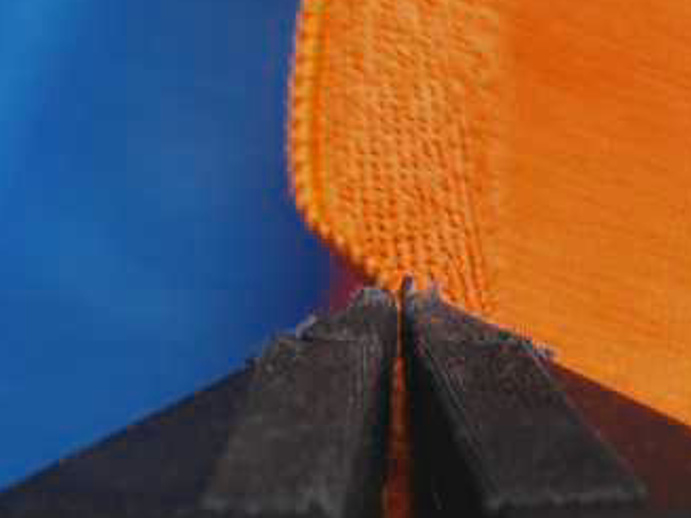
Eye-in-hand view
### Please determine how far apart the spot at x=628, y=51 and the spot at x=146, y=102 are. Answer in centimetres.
About 8.8 cm, straight-line.

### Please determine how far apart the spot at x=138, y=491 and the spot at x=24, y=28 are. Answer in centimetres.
About 18.7 cm, straight-line.

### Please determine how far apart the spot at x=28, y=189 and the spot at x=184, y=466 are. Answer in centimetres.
About 16.5 cm, straight-line.

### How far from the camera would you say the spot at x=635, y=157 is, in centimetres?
23.4 cm, roughly.

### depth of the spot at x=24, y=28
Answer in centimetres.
Roughly 25.4 cm from the viewpoint.

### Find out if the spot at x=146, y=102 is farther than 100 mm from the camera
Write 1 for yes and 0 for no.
1

